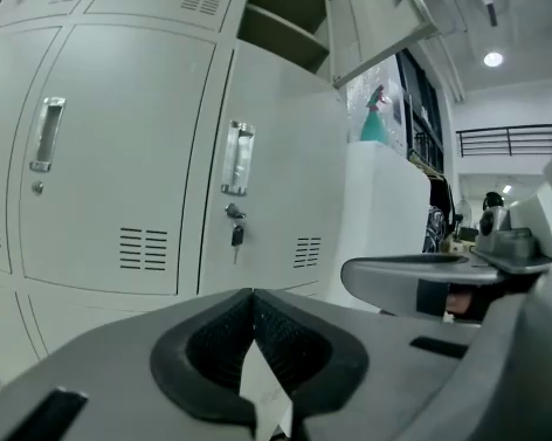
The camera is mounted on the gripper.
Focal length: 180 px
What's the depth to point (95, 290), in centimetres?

Roughly 16.7 centimetres

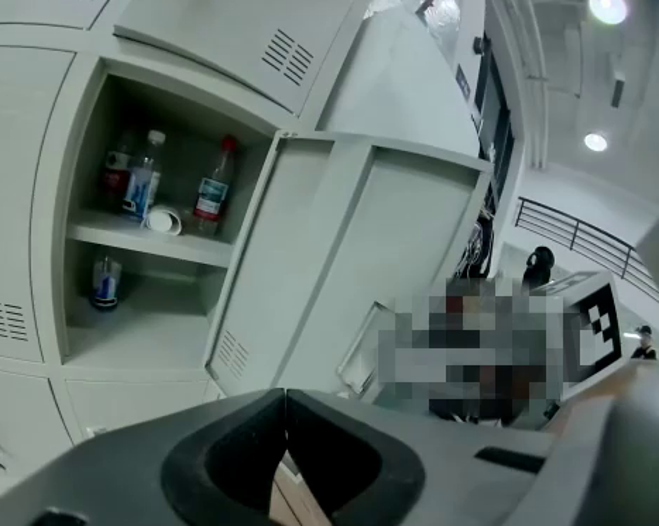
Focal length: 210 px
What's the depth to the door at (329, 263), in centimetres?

Roughly 23.5 centimetres

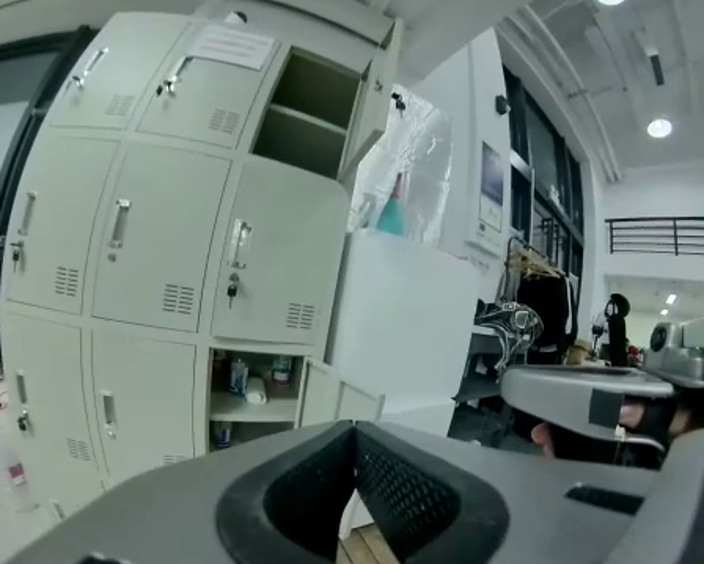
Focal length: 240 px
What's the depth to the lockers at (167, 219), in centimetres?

Roughly 44.6 centimetres

